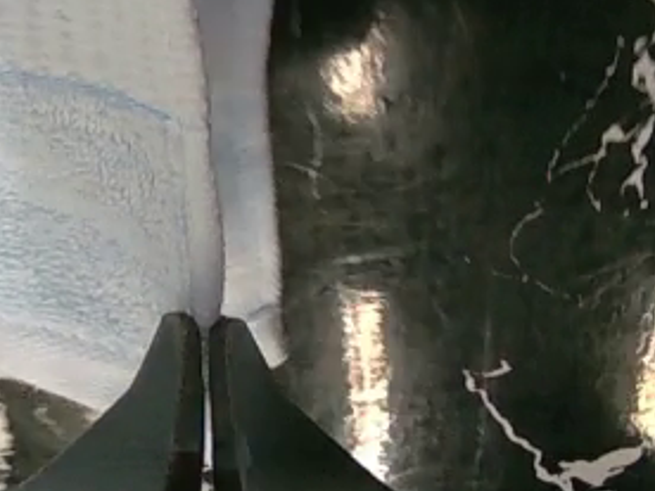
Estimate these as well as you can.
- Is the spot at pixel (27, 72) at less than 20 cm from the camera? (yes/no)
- yes
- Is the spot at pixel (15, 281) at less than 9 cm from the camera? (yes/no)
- no
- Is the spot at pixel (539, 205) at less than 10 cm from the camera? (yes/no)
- no
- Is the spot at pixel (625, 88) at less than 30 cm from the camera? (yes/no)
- yes
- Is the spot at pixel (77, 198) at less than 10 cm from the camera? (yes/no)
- no
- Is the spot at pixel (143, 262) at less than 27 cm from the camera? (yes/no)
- yes
